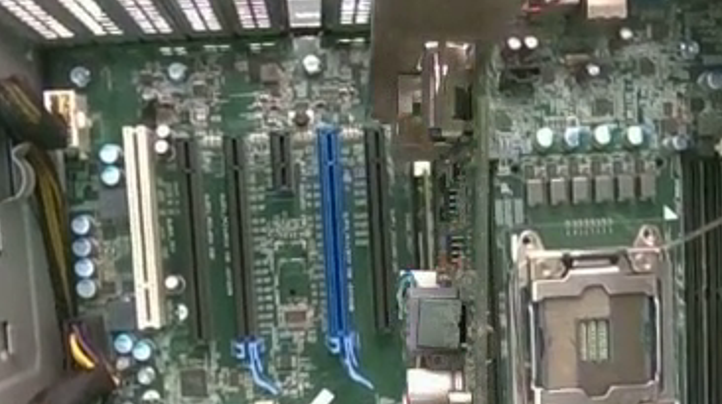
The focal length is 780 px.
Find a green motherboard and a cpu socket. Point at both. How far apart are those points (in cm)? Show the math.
Green motherboard: at (622, 129), depth ~ 34.7 cm
Cpu socket: at (592, 310), depth ~ 35.0 cm
Offset across the image ~ 8.2 cm
Depth offset = 35.0 - 34.7 = 0.3 cm
Distance = sqrt(offset across the image**2 + depth offset**2) = sqrt(8.2**2 + 0.3**2) = 8.2 cm
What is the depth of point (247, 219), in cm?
34.0
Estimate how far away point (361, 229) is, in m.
0.342
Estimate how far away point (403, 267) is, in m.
0.344
